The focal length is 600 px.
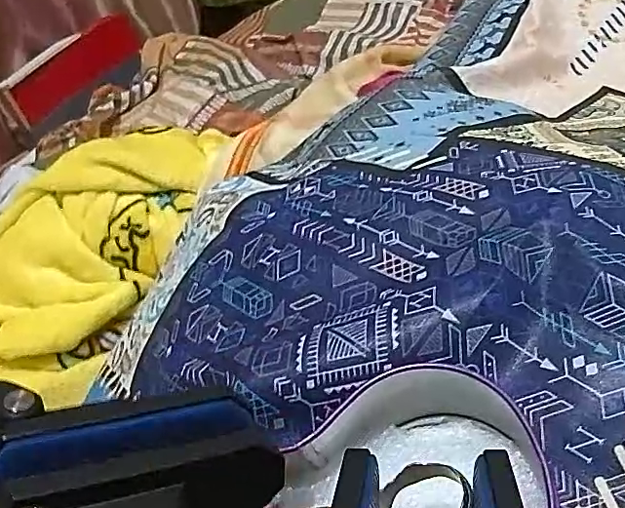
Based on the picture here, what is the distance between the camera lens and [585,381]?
15.4 cm

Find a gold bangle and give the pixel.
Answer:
(428, 502)

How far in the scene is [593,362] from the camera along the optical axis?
0.156 metres

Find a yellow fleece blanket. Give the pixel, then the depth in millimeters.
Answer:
(84, 254), 419 millimeters

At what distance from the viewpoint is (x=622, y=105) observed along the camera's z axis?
1.107ft

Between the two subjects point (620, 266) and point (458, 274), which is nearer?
point (620, 266)

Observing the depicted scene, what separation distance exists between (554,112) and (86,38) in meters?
0.987

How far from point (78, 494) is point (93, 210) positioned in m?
0.369

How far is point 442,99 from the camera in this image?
0.321 m

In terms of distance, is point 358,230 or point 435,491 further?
point 358,230

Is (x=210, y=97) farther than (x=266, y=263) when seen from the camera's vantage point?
Yes

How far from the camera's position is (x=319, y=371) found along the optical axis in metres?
0.177

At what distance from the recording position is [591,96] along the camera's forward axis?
0.355 m

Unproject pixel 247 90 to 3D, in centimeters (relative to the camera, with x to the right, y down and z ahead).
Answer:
(-9.3, -22.3, 80.0)

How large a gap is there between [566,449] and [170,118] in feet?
2.283

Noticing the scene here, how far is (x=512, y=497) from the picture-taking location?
0.292 feet

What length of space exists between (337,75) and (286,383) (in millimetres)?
395

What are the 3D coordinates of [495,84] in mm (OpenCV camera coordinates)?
(112, -110, 360)

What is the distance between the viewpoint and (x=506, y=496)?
89 mm
